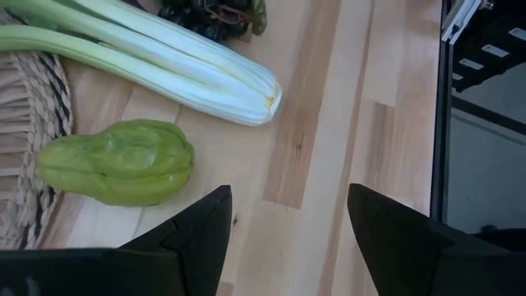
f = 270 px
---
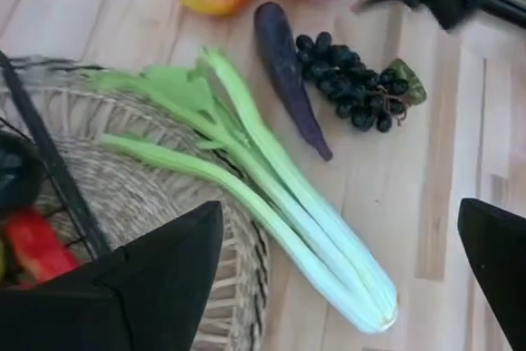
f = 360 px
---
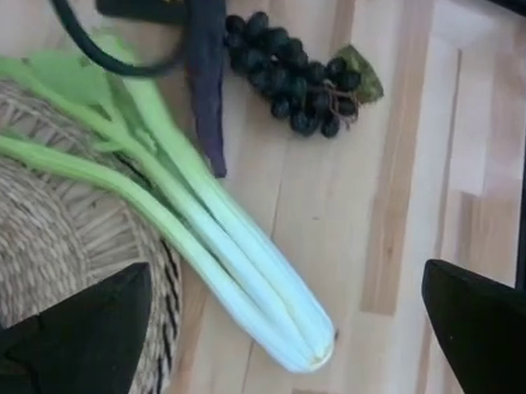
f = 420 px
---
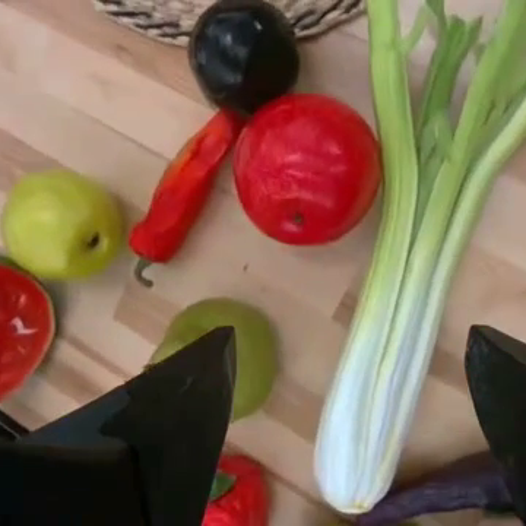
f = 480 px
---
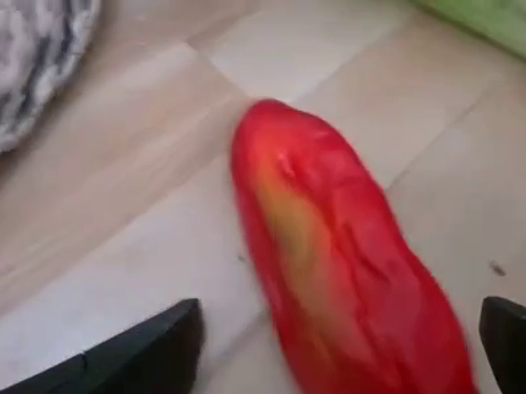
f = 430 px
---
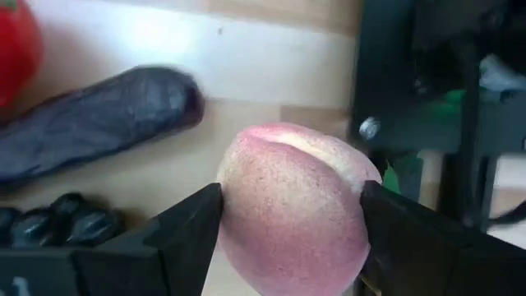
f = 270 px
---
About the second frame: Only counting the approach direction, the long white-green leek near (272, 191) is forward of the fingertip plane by 20 centimetres.
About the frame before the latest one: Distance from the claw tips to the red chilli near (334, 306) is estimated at 2 centimetres.
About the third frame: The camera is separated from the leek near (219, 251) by 31 centimetres.
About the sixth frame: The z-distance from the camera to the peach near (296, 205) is 9 centimetres.
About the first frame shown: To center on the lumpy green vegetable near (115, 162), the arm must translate left.
